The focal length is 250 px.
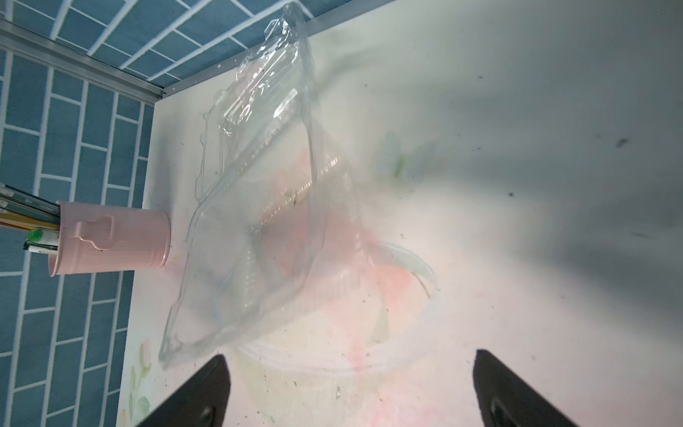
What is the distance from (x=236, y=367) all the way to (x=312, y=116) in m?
0.258

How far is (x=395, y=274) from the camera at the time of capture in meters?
0.174

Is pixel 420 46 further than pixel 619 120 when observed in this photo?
Yes

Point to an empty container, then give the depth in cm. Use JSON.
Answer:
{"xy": [255, 220], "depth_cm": 27.4}

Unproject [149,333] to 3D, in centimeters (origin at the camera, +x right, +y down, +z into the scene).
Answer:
(-32.3, 18.9, 41.8)

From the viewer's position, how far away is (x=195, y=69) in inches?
16.29

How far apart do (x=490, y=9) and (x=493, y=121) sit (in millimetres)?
67

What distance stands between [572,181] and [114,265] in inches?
19.79

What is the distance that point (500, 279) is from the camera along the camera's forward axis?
0.451ft

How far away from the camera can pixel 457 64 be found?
0.164 metres

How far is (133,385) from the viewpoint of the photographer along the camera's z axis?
0.441 m

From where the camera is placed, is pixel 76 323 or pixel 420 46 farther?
pixel 76 323

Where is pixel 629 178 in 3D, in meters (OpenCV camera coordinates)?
(0.131, -0.015, 0.113)

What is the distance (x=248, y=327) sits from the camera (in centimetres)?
26.4

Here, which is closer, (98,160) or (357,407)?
(357,407)

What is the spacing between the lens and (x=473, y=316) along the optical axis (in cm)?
14.3

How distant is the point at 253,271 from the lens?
0.266 m

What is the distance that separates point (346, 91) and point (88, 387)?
70.4 centimetres
